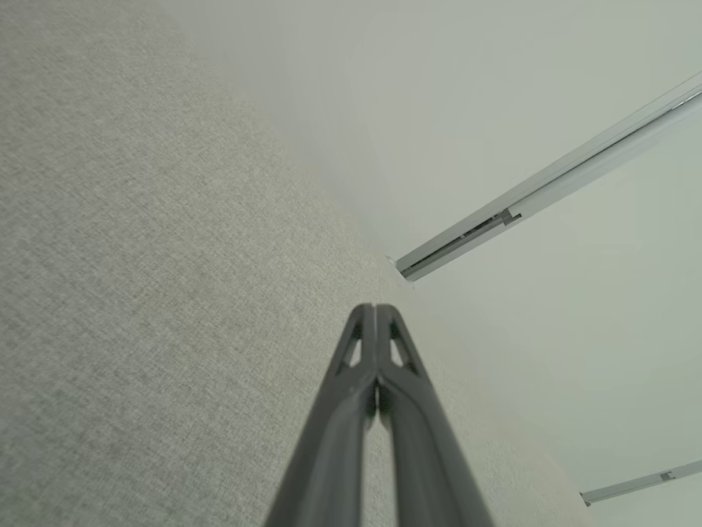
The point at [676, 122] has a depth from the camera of 49.3 cm.
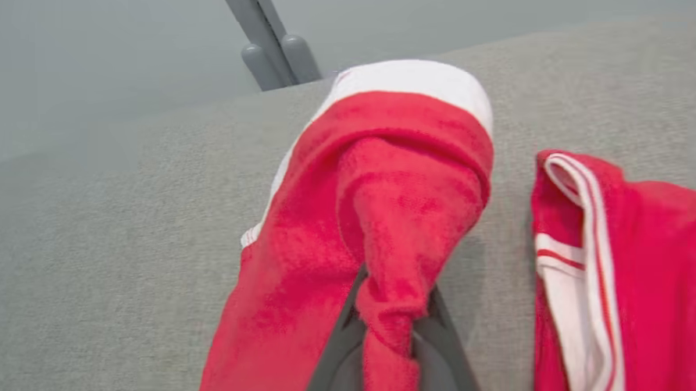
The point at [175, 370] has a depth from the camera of 21.9 cm.
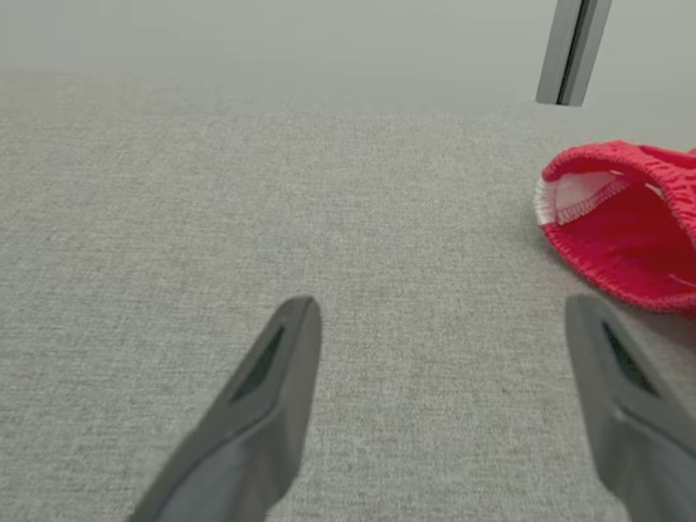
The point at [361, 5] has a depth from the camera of 71.9 cm.
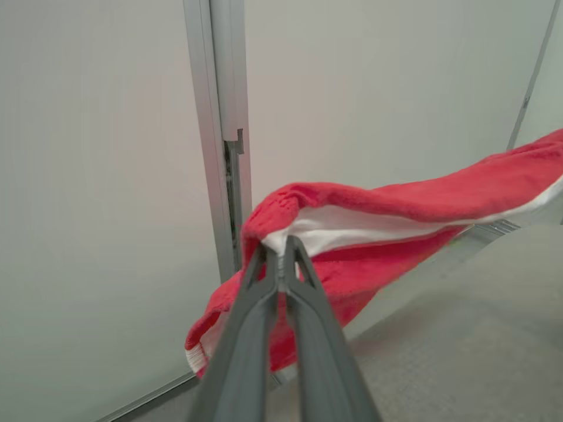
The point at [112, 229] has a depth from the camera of 34.0 cm.
